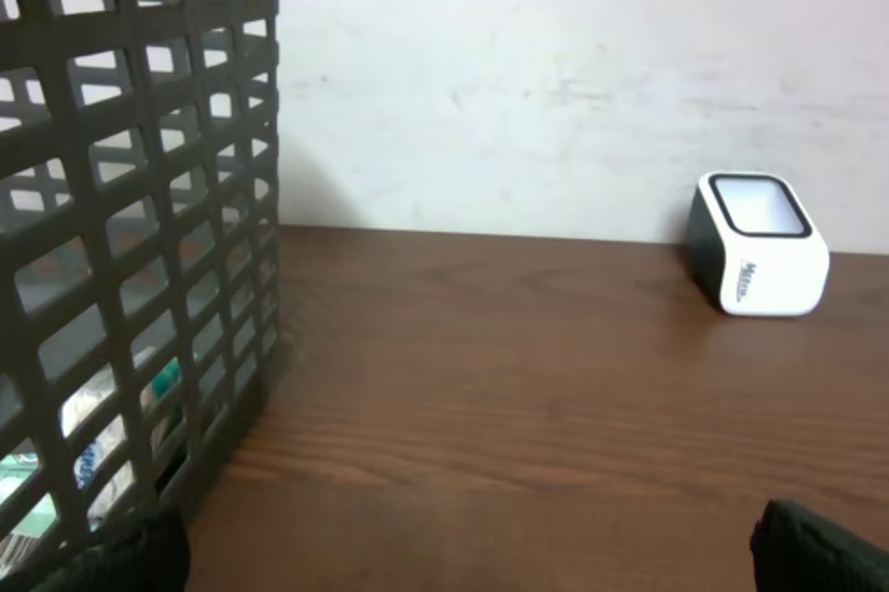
> check: width of the scanner @ <759, 245> < 5.4 cm? (Y/N)
N.
